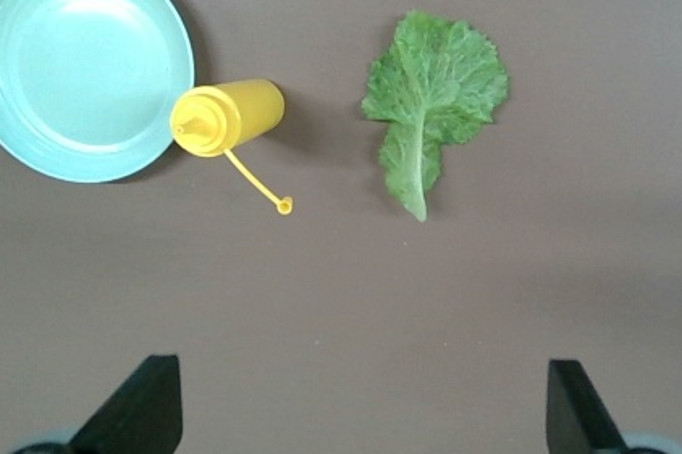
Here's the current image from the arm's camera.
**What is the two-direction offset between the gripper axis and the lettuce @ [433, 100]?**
0.033 m to the right; 0.055 m up.

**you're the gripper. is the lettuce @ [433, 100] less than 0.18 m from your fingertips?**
No.

